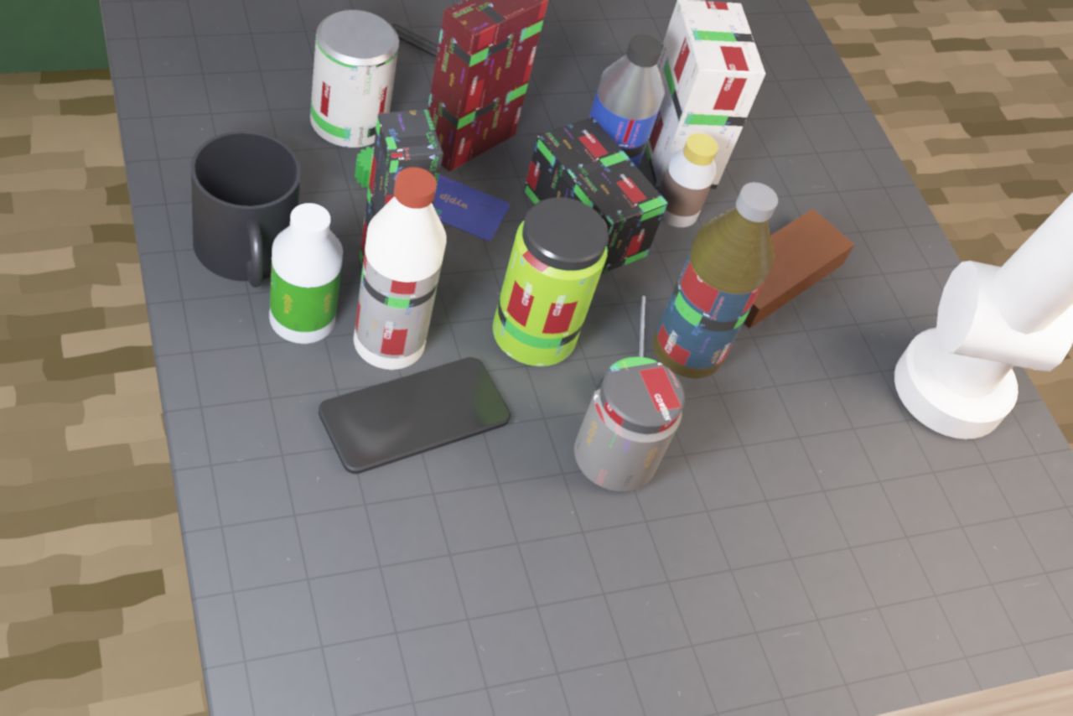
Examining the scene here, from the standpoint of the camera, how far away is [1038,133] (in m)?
2.59

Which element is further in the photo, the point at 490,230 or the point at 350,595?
the point at 490,230

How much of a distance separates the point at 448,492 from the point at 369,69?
393mm

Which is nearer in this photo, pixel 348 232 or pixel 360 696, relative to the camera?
pixel 360 696

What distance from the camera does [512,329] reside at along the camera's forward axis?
3.635ft

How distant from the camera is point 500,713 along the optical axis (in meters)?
0.95

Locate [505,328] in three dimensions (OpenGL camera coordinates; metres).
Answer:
(-0.026, 0.025, -1.116)

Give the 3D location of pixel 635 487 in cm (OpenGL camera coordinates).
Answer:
(8.1, -10.6, -107.3)

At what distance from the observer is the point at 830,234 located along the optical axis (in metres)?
1.26

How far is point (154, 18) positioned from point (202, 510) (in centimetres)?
56.2

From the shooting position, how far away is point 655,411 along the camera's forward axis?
39.72 inches

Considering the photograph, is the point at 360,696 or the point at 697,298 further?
the point at 697,298

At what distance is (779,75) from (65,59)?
128.3cm

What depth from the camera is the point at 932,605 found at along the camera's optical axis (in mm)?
1071

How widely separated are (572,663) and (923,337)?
46.2cm

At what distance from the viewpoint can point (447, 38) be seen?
1157 millimetres

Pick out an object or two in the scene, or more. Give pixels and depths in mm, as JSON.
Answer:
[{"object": "box", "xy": [704, 81], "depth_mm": 1192}]

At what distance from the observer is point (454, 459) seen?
106.7 cm
